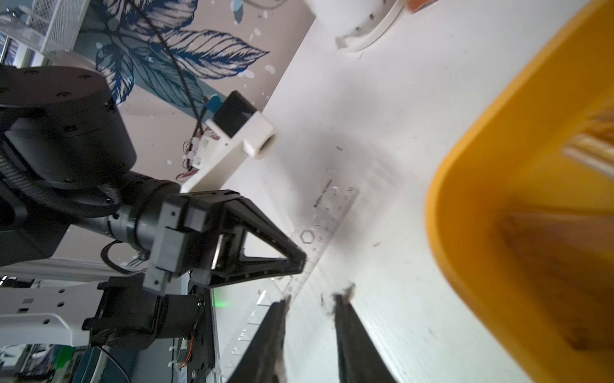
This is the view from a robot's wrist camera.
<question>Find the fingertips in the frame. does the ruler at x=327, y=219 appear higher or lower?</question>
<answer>The ruler at x=327, y=219 is higher in the frame.</answer>
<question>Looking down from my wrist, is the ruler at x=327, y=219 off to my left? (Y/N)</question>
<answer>N.</answer>
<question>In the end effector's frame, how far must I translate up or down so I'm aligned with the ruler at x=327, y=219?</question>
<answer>The gripper should go 5.4 cm down.</answer>
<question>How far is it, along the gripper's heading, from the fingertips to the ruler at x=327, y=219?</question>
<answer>14.9 cm ahead.</answer>
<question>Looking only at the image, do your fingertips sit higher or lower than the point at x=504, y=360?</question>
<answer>In the image, the fingertips appear higher than the point at x=504, y=360.</answer>
